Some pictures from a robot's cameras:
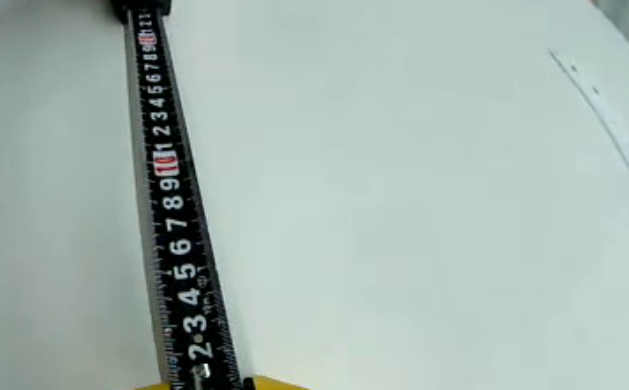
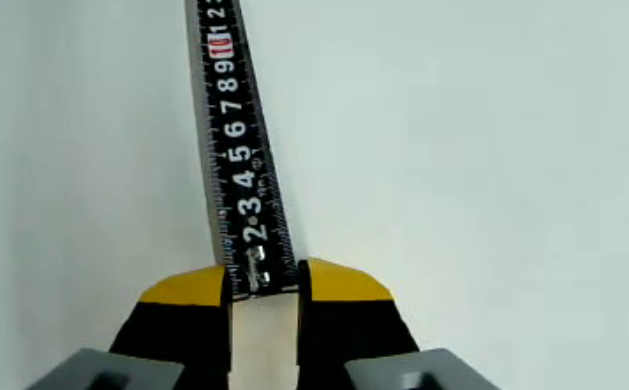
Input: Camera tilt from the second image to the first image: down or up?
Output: Up
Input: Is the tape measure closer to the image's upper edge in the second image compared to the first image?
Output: Yes
